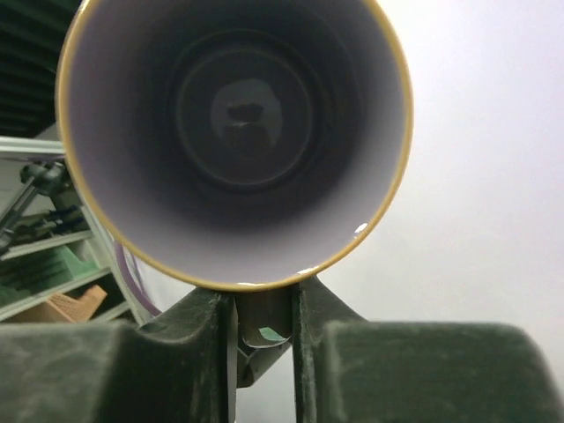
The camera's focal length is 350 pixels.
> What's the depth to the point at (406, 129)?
93 mm.
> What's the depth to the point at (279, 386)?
788 mm.
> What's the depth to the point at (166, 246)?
98 mm.
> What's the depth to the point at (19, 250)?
2062 mm.
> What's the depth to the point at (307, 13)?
100 mm.
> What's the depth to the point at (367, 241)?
693 mm.
